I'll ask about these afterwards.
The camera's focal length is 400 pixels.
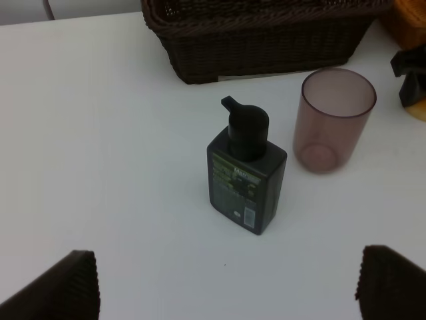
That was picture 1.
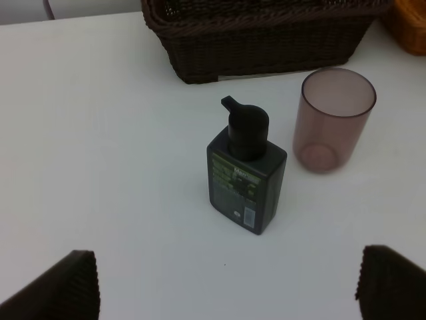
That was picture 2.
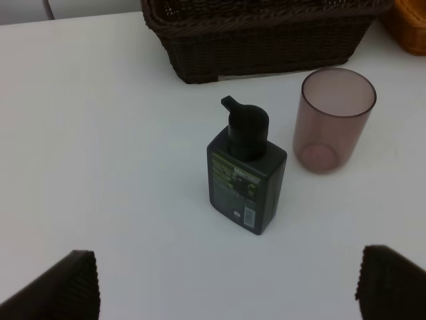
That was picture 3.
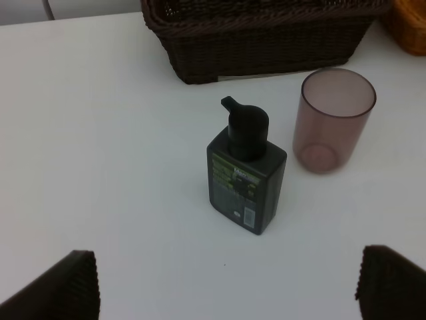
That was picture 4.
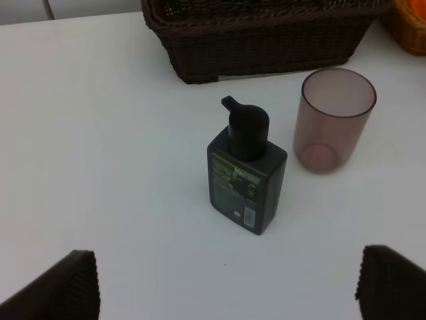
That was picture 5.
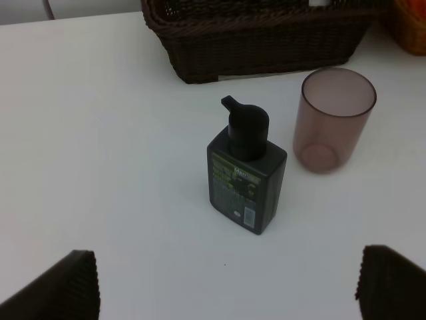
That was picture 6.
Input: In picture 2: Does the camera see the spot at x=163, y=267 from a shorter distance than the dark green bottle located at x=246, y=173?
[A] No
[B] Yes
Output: A
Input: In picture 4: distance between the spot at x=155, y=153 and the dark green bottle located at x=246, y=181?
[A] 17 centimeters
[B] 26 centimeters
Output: A
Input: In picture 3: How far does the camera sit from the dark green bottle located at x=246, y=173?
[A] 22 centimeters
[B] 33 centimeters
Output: B
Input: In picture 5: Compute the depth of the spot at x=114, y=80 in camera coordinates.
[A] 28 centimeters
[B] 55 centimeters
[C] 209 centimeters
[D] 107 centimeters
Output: B
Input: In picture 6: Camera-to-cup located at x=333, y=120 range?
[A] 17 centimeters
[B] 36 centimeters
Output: B
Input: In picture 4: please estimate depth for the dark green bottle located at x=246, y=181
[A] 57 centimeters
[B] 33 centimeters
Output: B
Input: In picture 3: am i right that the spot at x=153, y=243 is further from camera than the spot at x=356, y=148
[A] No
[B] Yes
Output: A
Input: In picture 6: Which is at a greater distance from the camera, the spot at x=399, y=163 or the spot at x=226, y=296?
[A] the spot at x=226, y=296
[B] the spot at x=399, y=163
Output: B
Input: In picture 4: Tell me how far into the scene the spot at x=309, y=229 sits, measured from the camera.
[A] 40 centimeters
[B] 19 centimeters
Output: A
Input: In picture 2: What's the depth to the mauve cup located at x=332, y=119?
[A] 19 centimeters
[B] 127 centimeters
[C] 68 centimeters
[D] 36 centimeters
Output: D
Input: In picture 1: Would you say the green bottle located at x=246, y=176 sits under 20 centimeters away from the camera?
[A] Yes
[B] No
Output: B
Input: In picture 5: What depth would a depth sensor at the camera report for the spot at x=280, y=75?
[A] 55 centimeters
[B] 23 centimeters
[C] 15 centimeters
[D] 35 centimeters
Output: A
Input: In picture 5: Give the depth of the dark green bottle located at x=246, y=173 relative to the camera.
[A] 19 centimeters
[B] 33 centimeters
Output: B
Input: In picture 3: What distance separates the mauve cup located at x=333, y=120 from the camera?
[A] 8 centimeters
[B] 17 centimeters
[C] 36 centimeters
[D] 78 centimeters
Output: C
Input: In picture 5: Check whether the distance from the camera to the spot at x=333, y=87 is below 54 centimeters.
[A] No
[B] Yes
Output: B
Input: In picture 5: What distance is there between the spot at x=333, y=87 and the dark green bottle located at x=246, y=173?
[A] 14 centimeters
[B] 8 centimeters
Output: A
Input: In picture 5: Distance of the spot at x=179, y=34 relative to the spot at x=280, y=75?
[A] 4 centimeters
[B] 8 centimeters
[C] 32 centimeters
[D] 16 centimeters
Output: D
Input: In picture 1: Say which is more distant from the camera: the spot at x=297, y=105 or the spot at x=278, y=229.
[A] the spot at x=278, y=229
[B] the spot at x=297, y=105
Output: B
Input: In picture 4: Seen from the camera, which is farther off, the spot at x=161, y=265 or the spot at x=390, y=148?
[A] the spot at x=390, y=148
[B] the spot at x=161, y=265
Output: A
